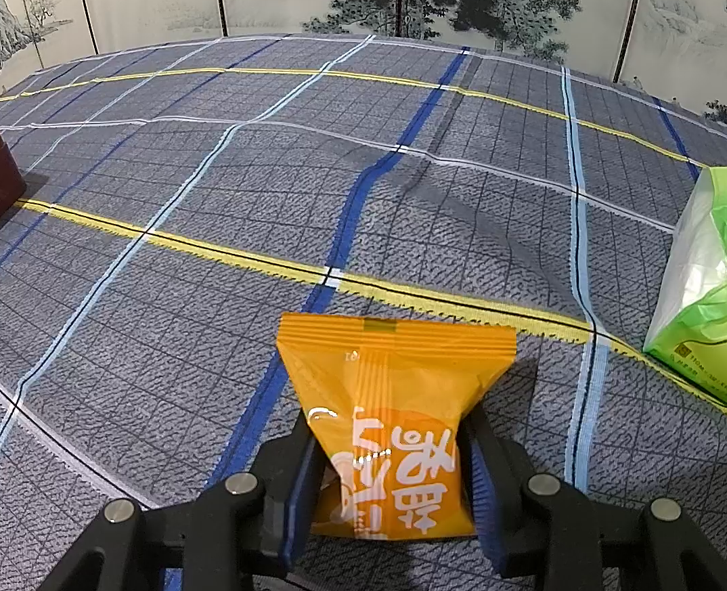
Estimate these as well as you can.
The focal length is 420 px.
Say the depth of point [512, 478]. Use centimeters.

I'd say 7.5 cm.

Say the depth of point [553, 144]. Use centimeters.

I'd say 23.6 cm.

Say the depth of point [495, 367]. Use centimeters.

I'd say 10.7 cm.

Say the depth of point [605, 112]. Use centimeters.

I'd say 27.9 cm.

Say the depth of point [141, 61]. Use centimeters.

I'd say 42.4 cm.

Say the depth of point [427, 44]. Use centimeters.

I'd say 37.4 cm.

